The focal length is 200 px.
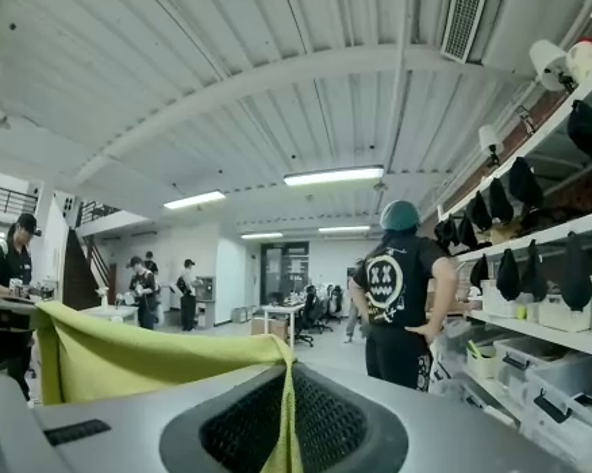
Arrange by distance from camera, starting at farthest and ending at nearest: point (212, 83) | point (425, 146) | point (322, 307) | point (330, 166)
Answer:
point (322, 307)
point (330, 166)
point (425, 146)
point (212, 83)

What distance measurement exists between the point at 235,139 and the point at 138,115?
3.599ft

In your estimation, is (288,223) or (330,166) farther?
(288,223)

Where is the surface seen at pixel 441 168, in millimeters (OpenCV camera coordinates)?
(2096, -1048, 2588)

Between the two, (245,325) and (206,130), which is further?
(245,325)

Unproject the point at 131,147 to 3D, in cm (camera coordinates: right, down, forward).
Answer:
(-184.3, -106.6, 189.4)

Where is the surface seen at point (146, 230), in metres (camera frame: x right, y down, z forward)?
(-4.332, -0.288, 5.179)

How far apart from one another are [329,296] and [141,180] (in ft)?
14.245

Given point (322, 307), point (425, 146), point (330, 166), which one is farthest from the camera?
point (322, 307)

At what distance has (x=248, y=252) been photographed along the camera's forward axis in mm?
5637

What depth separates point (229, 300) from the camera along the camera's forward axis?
5.144 meters

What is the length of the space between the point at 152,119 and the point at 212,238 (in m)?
3.574

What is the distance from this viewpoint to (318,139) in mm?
2311

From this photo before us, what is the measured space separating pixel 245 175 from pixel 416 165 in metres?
2.517

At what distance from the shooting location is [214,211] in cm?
452.2

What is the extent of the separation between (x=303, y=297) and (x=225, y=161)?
10.883ft

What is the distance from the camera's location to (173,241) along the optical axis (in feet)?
16.550

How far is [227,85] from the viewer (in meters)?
1.450

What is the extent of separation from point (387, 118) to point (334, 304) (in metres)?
3.919

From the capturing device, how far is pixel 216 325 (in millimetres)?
4595

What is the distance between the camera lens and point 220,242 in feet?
16.622

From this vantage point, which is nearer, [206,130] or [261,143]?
[206,130]

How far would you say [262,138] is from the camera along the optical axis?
7.497 ft
